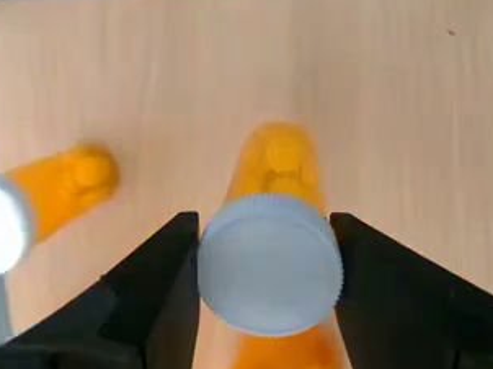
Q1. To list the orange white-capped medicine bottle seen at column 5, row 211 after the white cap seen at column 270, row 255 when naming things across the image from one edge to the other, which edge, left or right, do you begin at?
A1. Right.

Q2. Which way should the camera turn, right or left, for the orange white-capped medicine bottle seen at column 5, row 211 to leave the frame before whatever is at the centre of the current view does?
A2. Right.

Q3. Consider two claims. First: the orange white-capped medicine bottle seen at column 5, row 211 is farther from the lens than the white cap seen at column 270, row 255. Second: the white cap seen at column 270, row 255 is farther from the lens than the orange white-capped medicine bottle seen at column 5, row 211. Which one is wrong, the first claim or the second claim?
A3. The second claim.

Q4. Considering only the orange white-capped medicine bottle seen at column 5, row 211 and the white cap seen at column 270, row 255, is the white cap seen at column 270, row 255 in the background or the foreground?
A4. The foreground.

